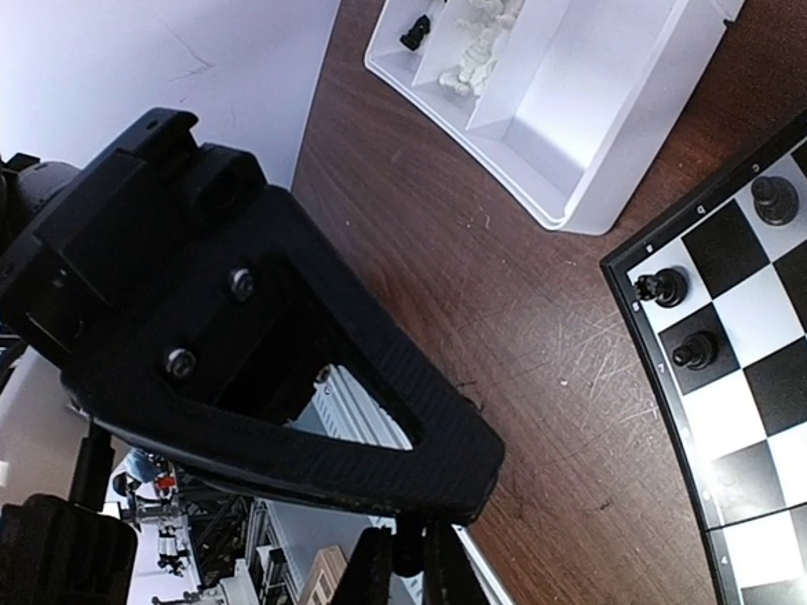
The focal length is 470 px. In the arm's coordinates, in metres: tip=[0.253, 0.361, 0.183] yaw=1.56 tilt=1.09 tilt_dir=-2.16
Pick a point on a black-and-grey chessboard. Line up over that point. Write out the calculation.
Black-and-grey chessboard: at (748, 414)
Going straight down, the gripper lands at: (699, 432)
Error right in the image ≈ 0.024 m
Error up in the image ≈ 0.009 m
Image right, in the arm's axes = (cos(yaw), sin(yaw)) = (cos(1.56), sin(1.56)) = (0.011, 1.000)
Image up, in the arm's axes = (-sin(yaw), cos(yaw)) = (-1.000, 0.011)
Move = error right · image right + error up · image up = 0.024 · (0.011, 1.000) + 0.009 · (-1.000, 0.011) = (-0.009, 0.024) m
Goal = tip + move = (0.253, 0.361) + (-0.009, 0.024) = (0.244, 0.385) m
Distance to move = √((-0.009)² + 0.024²) = 0.026 m
Lined up before the move (within 0.02 m)? 0.026 ≥ 0.02, so no
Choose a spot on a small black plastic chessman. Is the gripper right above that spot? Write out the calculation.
Small black plastic chessman: at (665, 287)
Going straight down, the gripper lands at: (699, 432)
Error right in the image ≈ -0.010 m
Error up in the image ≈ 0.064 m
Image right, in the arm's axes = (cos(yaw), sin(yaw)) = (cos(1.56), sin(1.56)) = (0.011, 1.000)
Image up, in the arm's axes = (-sin(yaw), cos(yaw)) = (-1.000, 0.011)
Move = error right · image right + error up · image up = -0.010 · (0.011, 1.000) + 0.064 · (-1.000, 0.011) = (-0.064, -0.009) m
Goal = tip + move = (0.253, 0.361) + (-0.064, -0.009) = (0.189, 0.352) m
Distance to move = √((-0.064)² + (-0.009)²) = 0.065 m
Lined up (within 0.02 m)? 0.065 ≥ 0.02, so no
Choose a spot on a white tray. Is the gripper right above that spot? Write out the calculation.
White tray: at (605, 53)
Going straight down, the gripper lands at: (699, 432)
Error right in the image ≈ -0.033 m
Error up in the image ≈ 0.200 m
Image right, in the arm's axes = (cos(yaw), sin(yaw)) = (cos(1.56), sin(1.56)) = (0.011, 1.000)
Image up, in the arm's axes = (-sin(yaw), cos(yaw)) = (-1.000, 0.011)
Move = error right · image right + error up · image up = -0.033 · (0.011, 1.000) + 0.200 · (-1.000, 0.011) = (-0.200, -0.031) m
Goal = tip + move = (0.253, 0.361) + (-0.200, -0.031) = (0.053, 0.330) m
Distance to move = √((-0.200)² + (-0.031)²) = 0.202 m
Lined up (within 0.02 m)? 0.202 ≥ 0.02, so no
